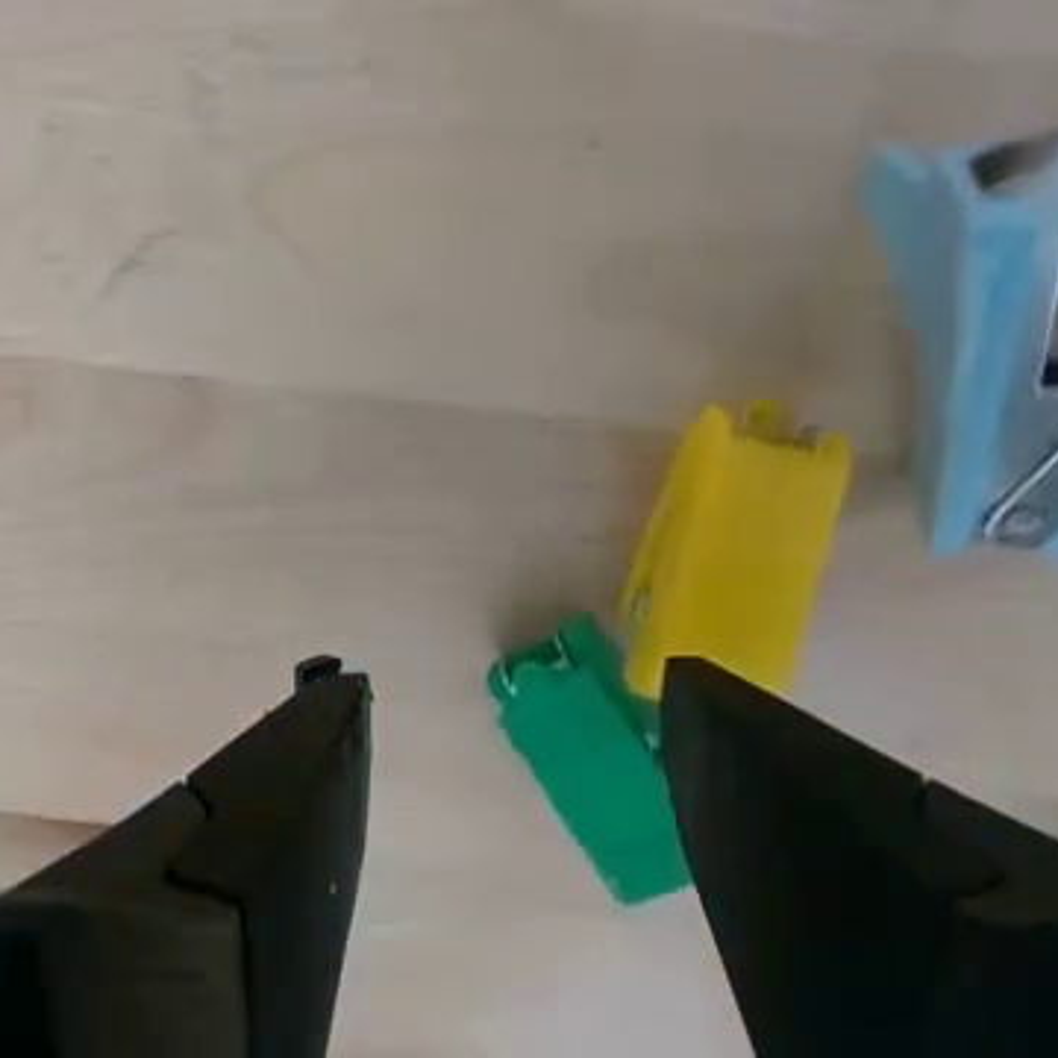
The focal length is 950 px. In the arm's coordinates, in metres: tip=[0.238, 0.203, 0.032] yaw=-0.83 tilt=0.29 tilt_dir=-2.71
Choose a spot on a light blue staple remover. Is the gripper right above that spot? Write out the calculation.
Light blue staple remover: pixel (1006, 324)
Where the gripper would land: (517, 529)
Offset right in the picture ≈ 0.046 m
Offset up in the picture ≈ 0.042 m
Picture right, in the arm's axes = (cos(yaw), sin(yaw)) = (cos(-0.83), sin(-0.83)) = (0.675, -0.738)
Picture up, in the arm's axes = (-sin(yaw), cos(yaw)) = (0.738, 0.675)
Move = offset right · picture right + offset up · picture up = 0.046 · (0.675, -0.738) + 0.042 · (0.738, 0.675) = (0.062, -0.006) m
New position = tip + move = (0.238, 0.203) + (0.062, -0.006) = (0.300, 0.197) m
Distance to move = √(0.062² + (-0.006)²) = 0.062 m
Lined up (within 0.02 m)? 0.062 ≥ 0.02, so no
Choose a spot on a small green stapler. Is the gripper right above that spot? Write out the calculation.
Small green stapler: pixel (595, 747)
Where the gripper would land: (517, 529)
Offset right in the picture ≈ 0.012 m
Offset up in the picture ≈ -0.021 m
Picture right, in the arm's axes = (cos(yaw), sin(yaw)) = (cos(-0.83), sin(-0.83)) = (0.675, -0.738)
Picture up, in the arm's axes = (-sin(yaw), cos(yaw)) = (0.738, 0.675)
Move = offset right · picture right + offset up · picture up = 0.012 · (0.675, -0.738) + (-0.021) · (0.738, 0.675) = (-0.007, -0.023) m
New position = tip + move = (0.238, 0.203) + (-0.007, -0.023) = (0.231, 0.180) m
Distance to move = √((-0.007)² + (-0.023)²) = 0.024 m
Lined up (within 0.02 m)? 0.024 ≥ 0.02, so no
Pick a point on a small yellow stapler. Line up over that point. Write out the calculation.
Small yellow stapler: pixel (736, 553)
Where the gripper would land: (517, 529)
Offset right in the picture ≈ 0.026 m
Offset up in the picture ≈ 0.011 m, ignoring height (the point only appears below the landing spot because of the viewpoint)
Picture right, in the arm's axes = (cos(yaw), sin(yaw)) = (cos(-0.83), sin(-0.83)) = (0.675, -0.738)
Picture up, in the arm's axes = (-sin(yaw), cos(yaw)) = (0.738, 0.675)
Move = offset right · picture right + offset up · picture up = 0.026 · (0.675, -0.738) + 0.011 · (0.738, 0.675) = (0.026, -0.012) m
New position = tip + move = (0.238, 0.203) + (0.026, -0.012) = (0.264, 0.191) m
Distance to move = √(0.026² + (-0.012)²) = 0.029 m
Already lined up (within 0.02 m)? 0.029 ≥ 0.02, so no
